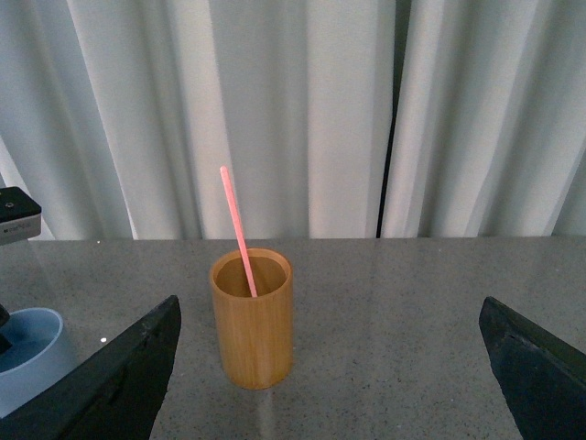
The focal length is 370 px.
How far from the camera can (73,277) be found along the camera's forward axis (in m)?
0.556

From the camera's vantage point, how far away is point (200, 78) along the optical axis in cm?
50.4

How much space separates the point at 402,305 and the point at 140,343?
46.6 cm

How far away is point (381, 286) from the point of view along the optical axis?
1.751 feet

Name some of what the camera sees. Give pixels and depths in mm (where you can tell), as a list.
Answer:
- holder (252, 339): 348 mm
- blue cup (27, 362)
- chopstick (236, 229): 379 mm

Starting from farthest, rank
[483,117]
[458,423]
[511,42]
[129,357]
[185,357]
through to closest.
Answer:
[483,117]
[511,42]
[185,357]
[458,423]
[129,357]

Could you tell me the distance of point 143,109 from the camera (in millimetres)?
534

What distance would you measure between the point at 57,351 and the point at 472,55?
615mm

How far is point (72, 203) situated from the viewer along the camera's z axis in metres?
0.630

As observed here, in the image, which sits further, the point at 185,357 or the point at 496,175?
the point at 496,175

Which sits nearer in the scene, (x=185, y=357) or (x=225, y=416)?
(x=225, y=416)

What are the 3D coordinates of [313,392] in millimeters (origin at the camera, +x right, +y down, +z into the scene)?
(21, 178, 384)

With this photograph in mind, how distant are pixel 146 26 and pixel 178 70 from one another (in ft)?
0.221

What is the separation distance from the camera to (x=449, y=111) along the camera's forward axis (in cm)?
57.1

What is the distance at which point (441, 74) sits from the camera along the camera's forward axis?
1.679ft

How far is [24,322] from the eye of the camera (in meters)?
0.339

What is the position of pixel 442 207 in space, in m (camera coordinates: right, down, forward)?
(0.264, -0.030, 0.646)

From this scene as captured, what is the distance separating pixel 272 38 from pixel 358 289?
0.372m
